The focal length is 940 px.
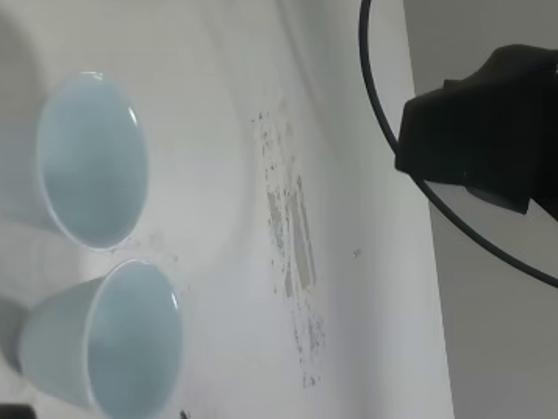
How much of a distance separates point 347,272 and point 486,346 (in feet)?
1.097

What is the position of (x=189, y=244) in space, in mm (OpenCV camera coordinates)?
(-42, 16, 448)

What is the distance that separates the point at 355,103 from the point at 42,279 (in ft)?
1.177

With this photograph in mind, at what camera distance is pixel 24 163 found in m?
0.295

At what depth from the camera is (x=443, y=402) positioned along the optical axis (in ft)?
2.743

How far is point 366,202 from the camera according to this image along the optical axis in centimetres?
67.8

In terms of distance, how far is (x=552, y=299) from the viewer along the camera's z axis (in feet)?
2.885

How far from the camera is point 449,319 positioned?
3.017 feet

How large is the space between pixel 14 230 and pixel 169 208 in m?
0.104

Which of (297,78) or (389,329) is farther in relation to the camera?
(389,329)

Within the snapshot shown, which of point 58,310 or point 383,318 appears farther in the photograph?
point 383,318

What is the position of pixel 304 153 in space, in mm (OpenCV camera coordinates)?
(15, -34, 577)

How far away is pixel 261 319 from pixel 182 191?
0.103m

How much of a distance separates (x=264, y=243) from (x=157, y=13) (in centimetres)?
14.7

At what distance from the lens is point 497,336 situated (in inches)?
35.79

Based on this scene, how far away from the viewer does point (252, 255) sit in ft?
1.663

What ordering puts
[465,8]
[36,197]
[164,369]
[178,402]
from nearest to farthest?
[36,197] → [164,369] → [178,402] → [465,8]

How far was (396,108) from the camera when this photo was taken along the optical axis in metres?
0.751

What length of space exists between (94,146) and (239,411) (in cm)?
20.0

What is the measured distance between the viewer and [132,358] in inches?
13.58

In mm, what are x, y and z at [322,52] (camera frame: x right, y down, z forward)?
(28, -102, 612)

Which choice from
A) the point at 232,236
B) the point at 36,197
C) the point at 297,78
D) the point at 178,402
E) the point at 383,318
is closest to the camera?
the point at 36,197

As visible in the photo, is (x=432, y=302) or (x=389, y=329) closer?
(x=389, y=329)
